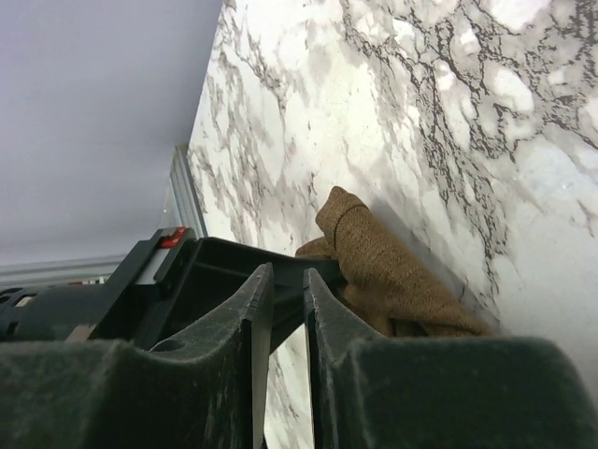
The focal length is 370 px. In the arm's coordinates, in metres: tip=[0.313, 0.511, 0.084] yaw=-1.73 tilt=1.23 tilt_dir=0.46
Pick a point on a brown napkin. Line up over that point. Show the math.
Brown napkin: pixel (391, 292)
Where the gripper would land: (362, 268)
Error right in the picture ≈ 0.014 m
Error up in the picture ≈ -0.009 m
Picture right, in the arm's axes = (cos(yaw), sin(yaw)) = (cos(-1.73), sin(-1.73)) = (-0.159, -0.987)
Picture up, in the arm's axes = (-sin(yaw), cos(yaw)) = (0.987, -0.159)
Move = error right × picture right + error up × picture up = 0.014 × (-0.159, -0.987) + (-0.009) × (0.987, -0.159) = (-0.011, -0.012) m
Target = tip + move = (0.313, 0.511) + (-0.011, -0.012) = (0.302, 0.499) m
Length of the move = √((-0.011)² + (-0.012)²) = 0.016 m
Already lined up (within 0.02 m)? 0.016 < 0.02, so yes
